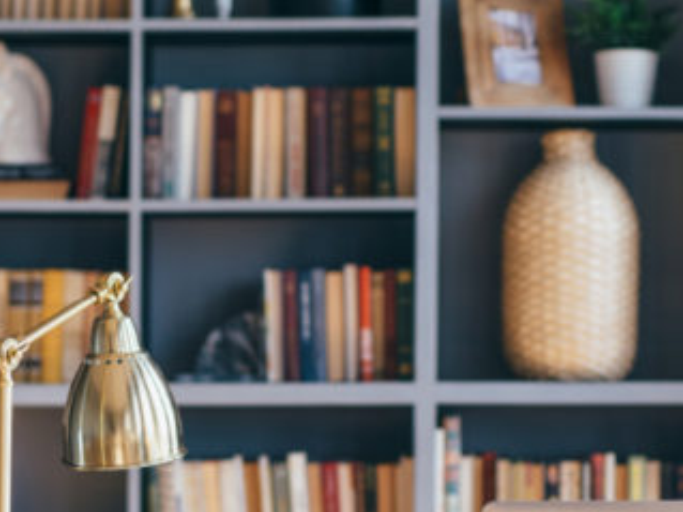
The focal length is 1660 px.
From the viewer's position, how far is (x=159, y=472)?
3.52 metres

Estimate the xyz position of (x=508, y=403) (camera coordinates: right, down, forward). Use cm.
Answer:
(36, 32, 355)

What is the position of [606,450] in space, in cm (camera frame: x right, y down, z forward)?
(60, 44, 372)

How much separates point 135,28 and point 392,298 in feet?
2.56

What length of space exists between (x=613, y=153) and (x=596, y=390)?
607 millimetres

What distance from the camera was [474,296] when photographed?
3738mm

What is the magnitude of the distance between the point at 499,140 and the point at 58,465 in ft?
4.06

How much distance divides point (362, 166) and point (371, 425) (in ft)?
1.98

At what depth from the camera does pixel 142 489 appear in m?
3.51

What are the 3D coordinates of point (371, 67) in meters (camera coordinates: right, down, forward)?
(0.07, -0.43, 3.77)

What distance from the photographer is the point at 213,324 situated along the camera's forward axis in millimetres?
3761

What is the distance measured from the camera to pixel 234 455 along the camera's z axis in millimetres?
3707

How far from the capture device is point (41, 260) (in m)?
3.79

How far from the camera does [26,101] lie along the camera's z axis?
12.0ft

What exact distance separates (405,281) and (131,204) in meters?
0.59

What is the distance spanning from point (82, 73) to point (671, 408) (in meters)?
1.53

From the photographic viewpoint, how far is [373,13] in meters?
3.60

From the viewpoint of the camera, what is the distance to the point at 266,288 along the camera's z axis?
3.53 m
